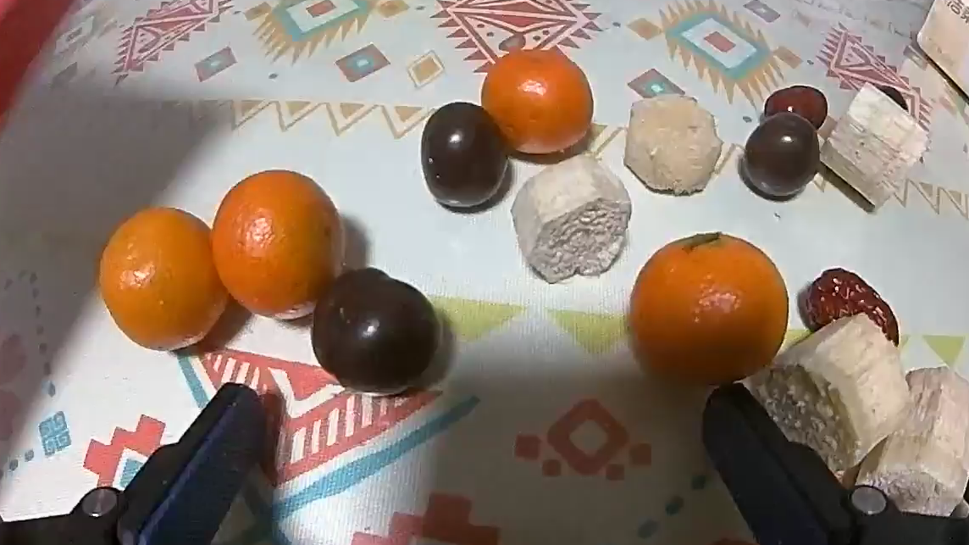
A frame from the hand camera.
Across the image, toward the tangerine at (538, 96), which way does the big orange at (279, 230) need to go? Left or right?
right
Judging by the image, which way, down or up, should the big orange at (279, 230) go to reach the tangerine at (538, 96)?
up
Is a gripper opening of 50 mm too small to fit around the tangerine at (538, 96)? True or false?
false
